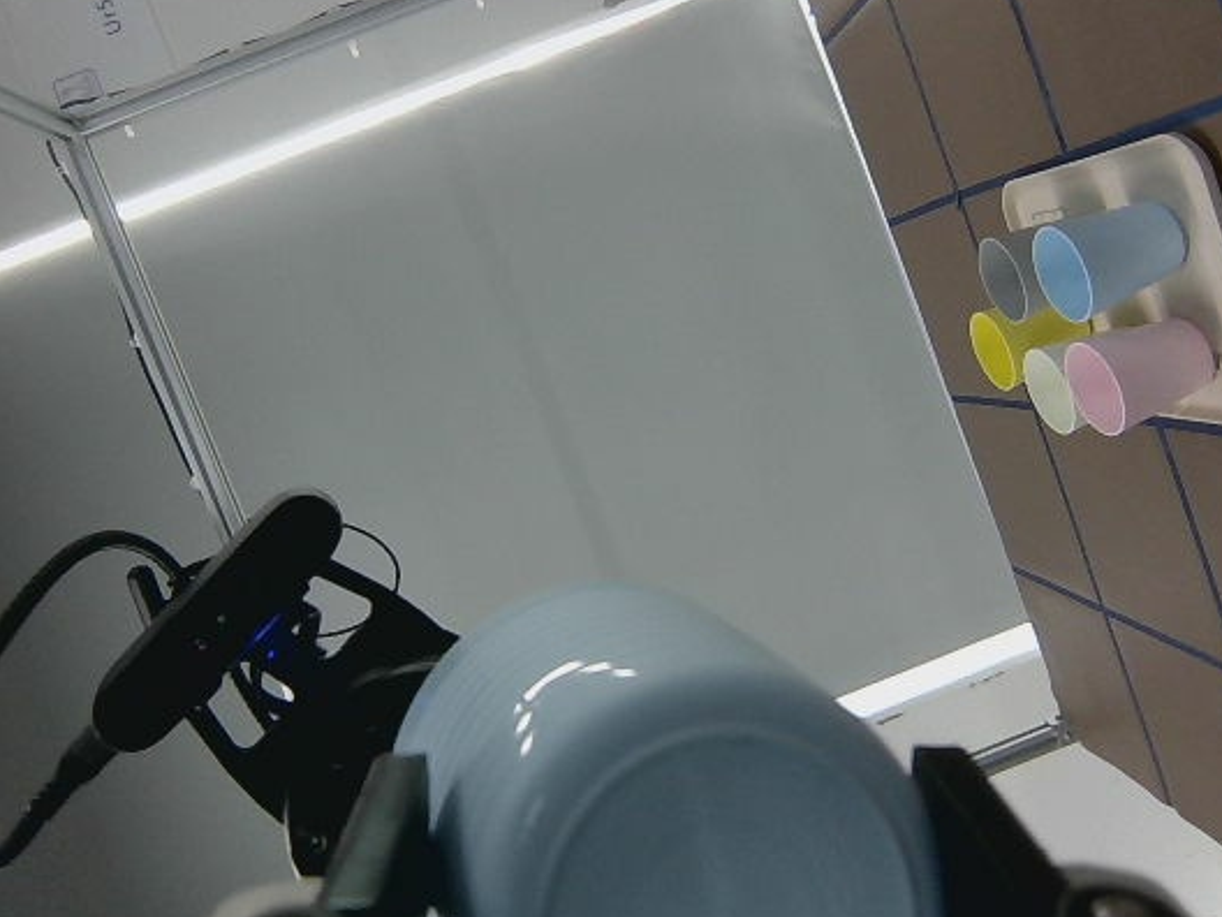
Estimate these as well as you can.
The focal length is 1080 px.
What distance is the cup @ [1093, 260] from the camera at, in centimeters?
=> 77.2 centimeters
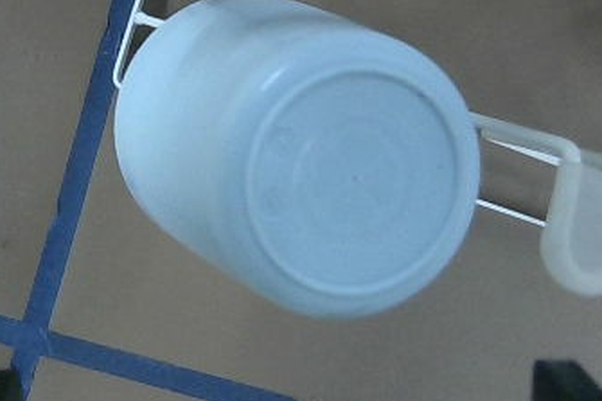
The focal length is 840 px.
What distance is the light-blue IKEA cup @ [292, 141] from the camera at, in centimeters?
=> 16.0 centimeters
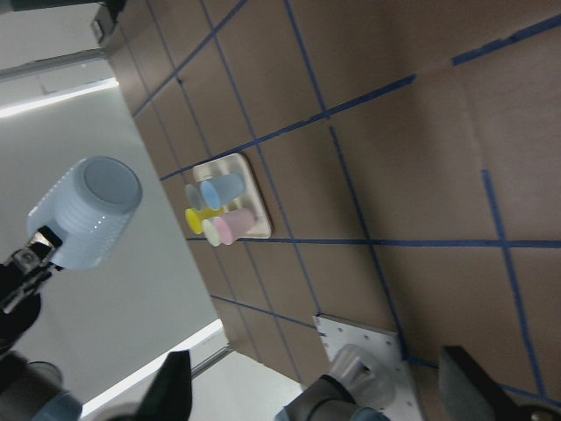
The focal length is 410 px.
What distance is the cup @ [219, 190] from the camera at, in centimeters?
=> 95.3 centimeters
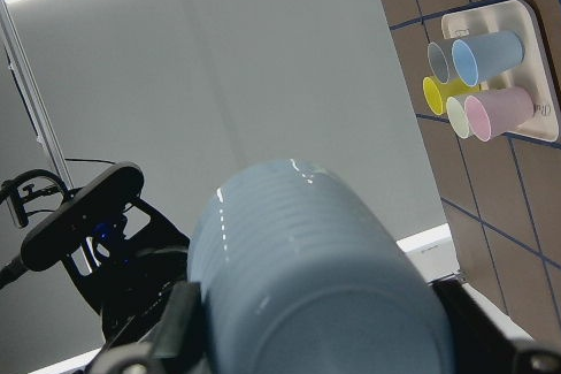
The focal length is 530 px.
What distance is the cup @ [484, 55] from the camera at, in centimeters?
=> 80.2 centimeters
